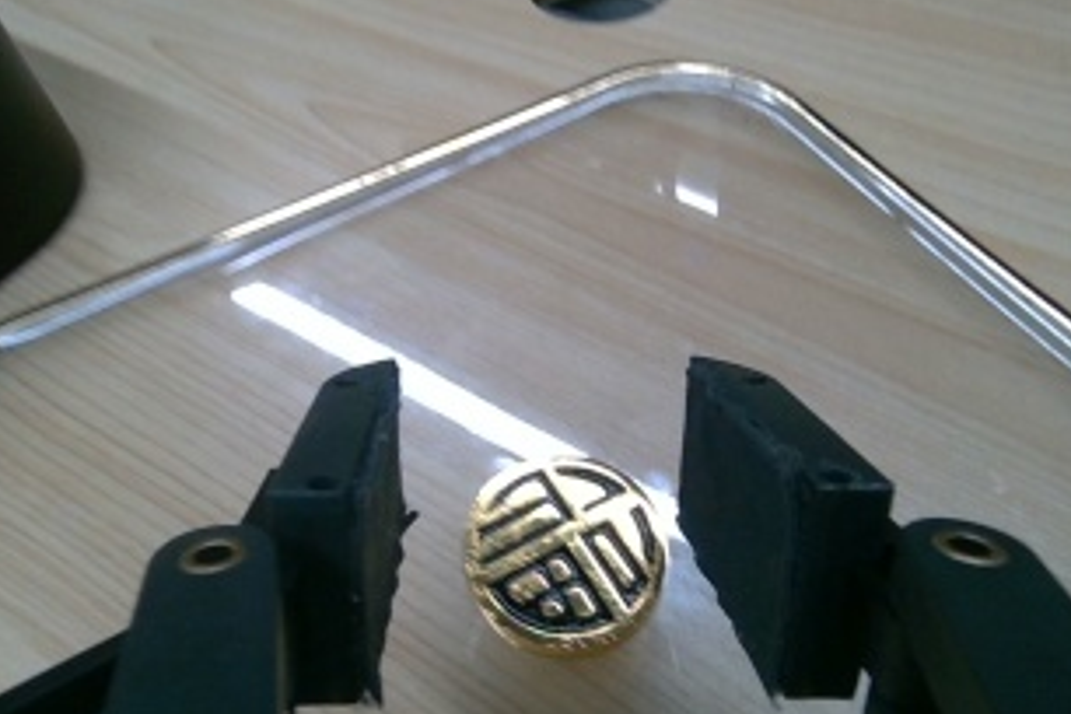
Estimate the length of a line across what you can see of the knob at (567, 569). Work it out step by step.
True size: about 3.1 cm
Endpoints: (567, 460), (567, 649)
Size in pixels = 649 - 460 = 189 px
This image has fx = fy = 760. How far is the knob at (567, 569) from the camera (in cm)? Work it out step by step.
Distance = focal length * true size / size in pixels = 760 * 3.1 / 189 = 12.5 cm
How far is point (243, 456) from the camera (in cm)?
16.9
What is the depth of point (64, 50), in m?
0.269
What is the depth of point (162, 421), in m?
0.176
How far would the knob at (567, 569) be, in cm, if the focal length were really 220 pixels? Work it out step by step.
Distance = focal length * true size / size in pixels = 220 * 3.1 / 189 = 3.6 cm
